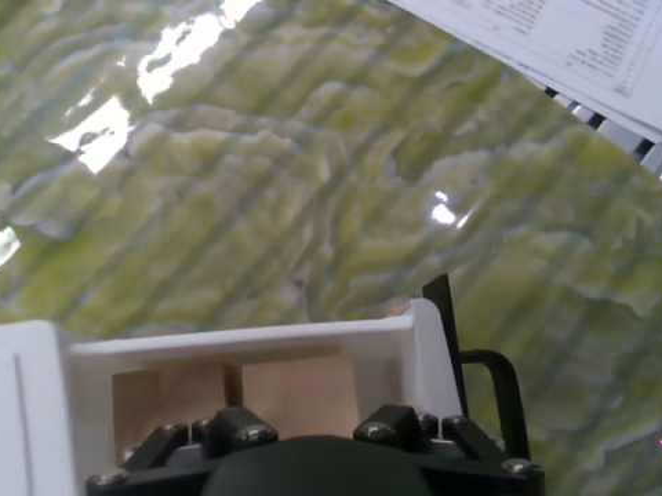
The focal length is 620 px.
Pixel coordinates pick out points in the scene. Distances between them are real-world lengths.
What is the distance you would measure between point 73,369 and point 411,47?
35.6 cm

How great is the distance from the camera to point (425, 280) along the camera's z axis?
44.0 cm

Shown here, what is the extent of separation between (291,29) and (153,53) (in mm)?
107

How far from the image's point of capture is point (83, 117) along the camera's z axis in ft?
1.51

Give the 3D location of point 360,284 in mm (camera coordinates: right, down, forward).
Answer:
(21, 26, 438)

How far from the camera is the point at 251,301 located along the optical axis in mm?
433

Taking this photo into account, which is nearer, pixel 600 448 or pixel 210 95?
pixel 600 448

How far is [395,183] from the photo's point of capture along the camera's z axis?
455 mm

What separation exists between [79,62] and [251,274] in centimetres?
21.1

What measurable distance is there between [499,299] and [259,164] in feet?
0.65

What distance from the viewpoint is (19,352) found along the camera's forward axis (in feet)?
0.74

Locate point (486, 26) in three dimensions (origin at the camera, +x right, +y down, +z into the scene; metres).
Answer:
(0.121, -0.172, 0.487)

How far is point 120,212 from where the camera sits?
44.5 centimetres

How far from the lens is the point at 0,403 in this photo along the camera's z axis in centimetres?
22.0

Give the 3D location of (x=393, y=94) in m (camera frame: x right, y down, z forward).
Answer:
(0.048, -0.116, 0.471)

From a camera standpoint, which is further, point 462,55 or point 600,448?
point 462,55

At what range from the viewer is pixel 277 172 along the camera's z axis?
455 mm

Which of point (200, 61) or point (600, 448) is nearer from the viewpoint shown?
point (600, 448)

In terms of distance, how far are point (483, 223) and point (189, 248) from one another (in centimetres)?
21.1

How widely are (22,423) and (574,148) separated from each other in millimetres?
403

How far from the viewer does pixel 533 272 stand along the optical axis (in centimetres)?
44.3
